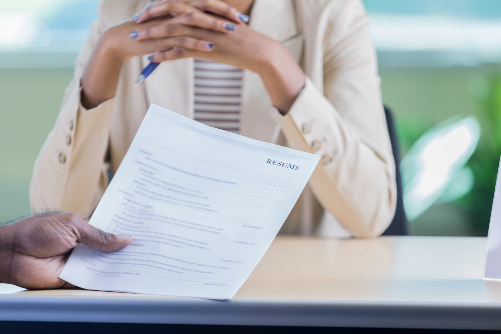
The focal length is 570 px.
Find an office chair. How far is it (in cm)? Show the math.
Position in the image: (399, 211)
Opposite edges: (388, 108), (399, 234)
Size in the image = sqrt((399 - 388)**2 + (234 - 108)**2) = 126 px
Actual size ~ 26.2 cm
Depth = focal length * actual size / size in the image = 570 * 26.2 / 126 = 118.5 cm
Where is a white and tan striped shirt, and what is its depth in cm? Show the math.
Position in the image: (218, 95)
Opposite edges: (210, 61), (226, 130)
Size in the image = sqrt((226 - 210)**2 + (130 - 61)**2) = 71 px
Actual size ~ 14.2 cm
Depth = focal length * actual size / size in the image = 570 * 14.2 / 71 = 114.0 cm
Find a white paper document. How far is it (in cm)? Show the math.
Position in the image: (190, 210)
Opposite edges: (67, 280), (314, 154)
Size in the image = sqrt((314 - 67)**2 + (280 - 154)**2) = 277 px
Actual size ~ 31.4 cm
Depth = focal length * actual size / size in the image = 570 * 31.4 / 277 = 64.6 cm
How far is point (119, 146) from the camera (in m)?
1.130
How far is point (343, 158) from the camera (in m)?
0.960
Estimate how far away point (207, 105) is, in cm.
113.4
